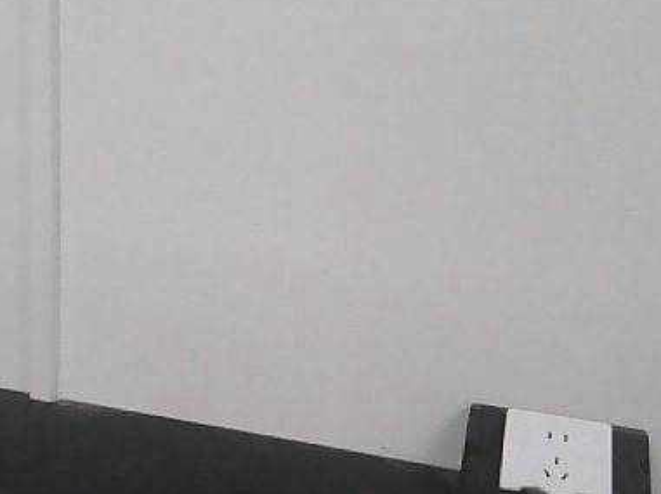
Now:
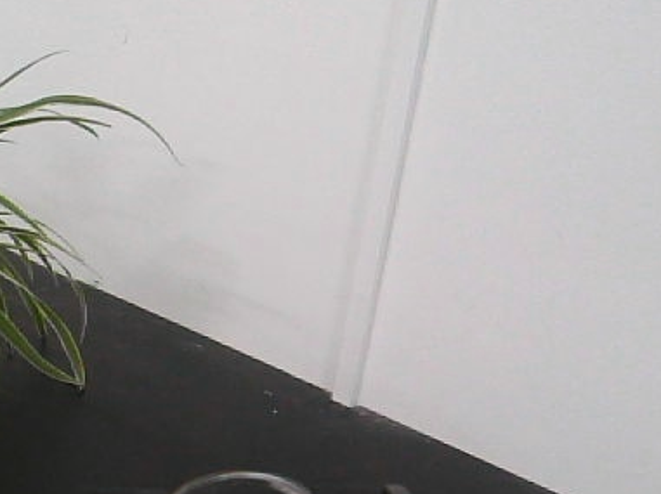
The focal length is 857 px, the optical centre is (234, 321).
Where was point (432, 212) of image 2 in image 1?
[93, 185]
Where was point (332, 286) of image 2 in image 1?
[10, 282]
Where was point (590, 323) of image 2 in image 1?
[252, 262]
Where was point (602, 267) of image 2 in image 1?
[251, 208]
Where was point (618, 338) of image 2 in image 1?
[277, 271]
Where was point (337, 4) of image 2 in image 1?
out of view
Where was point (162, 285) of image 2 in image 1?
out of view
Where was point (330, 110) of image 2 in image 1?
out of view
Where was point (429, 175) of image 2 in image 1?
[83, 150]
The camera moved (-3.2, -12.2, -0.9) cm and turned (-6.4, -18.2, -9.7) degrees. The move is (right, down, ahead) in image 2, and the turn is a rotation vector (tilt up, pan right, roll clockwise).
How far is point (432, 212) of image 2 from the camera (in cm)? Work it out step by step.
Same point in image 1: (93, 185)
Lens distortion: small
With the camera's turn undone = (93, 185) rotated by (6.4, 18.2, 9.7) degrees = (401, 85)
Disparity in y = 85 - 212 = -127 px
Pixels from centre = 85 - 321 = -236 px
Depth = (focal length · move down - pixels from centre · move ahead) / disparity = (857 · (-12.2) - (-236) · (-0.9)) / (-127) = (-10455.4 - 212.4) / (-127) = -10667.8 / (-127) = 84.0 cm
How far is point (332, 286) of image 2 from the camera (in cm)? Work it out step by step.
Same point in image 1: (10, 282)
Lens distortion: small
With the camera's turn undone = (10, 282) rotated by (6.4, 18.2, 9.7) degrees = (303, 174)
Disparity in y = 174 - 286 = -112 px
Pixels from centre = 174 - 321 = -147 px
Depth = (focal length · move down - pixels from centre · move ahead) / disparity = (857 · (-12.2) - (-147) · (-0.9)) / (-112) = (-10455.4 - 132.3) / (-112) = -10587.7 / (-112) = 94.5 cm
